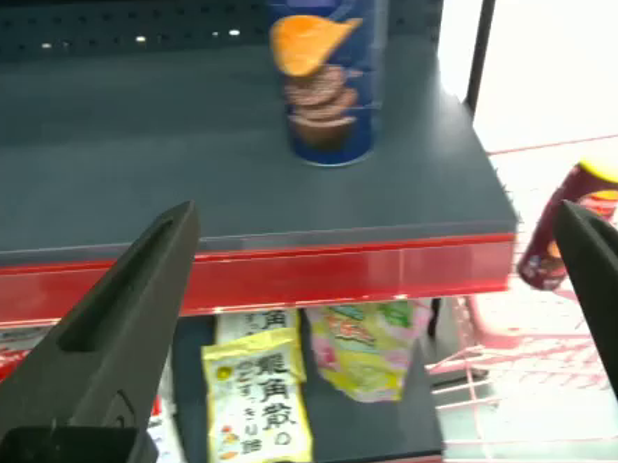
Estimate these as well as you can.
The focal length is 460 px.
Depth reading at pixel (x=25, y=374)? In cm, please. 7.4 cm
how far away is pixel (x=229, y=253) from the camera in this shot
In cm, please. 29.2 cm
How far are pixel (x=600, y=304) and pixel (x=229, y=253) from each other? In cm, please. 22.7 cm
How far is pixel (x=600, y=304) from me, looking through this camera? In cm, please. 9.6 cm
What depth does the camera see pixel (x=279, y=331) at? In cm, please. 54.3 cm
